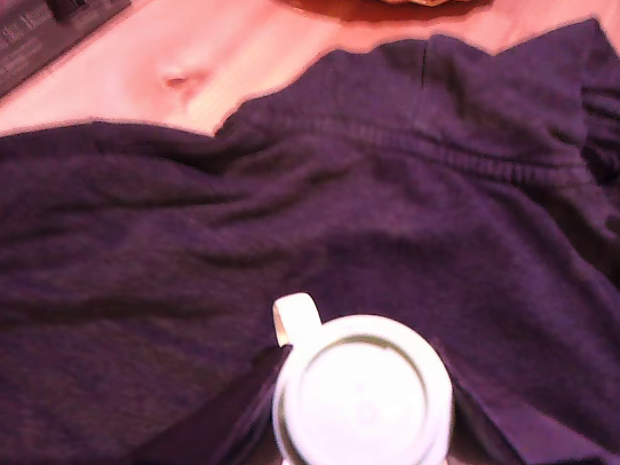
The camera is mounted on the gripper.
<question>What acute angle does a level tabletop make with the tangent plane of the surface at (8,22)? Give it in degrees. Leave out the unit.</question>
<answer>88</answer>
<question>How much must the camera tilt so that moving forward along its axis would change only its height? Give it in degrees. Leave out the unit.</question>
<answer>32</answer>
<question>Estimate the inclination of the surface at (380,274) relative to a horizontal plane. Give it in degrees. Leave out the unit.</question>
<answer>28</answer>
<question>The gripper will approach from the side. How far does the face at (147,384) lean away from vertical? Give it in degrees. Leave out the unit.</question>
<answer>89</answer>
